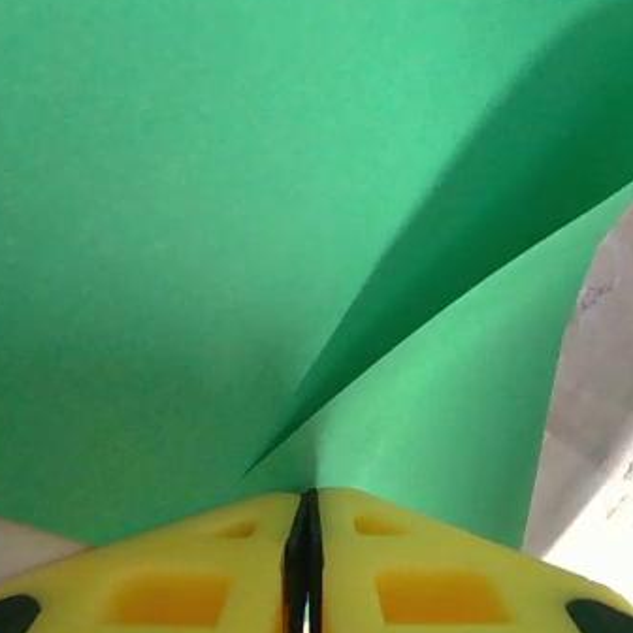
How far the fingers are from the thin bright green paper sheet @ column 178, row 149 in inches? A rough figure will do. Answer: The fingertips are 2 inches from the thin bright green paper sheet.
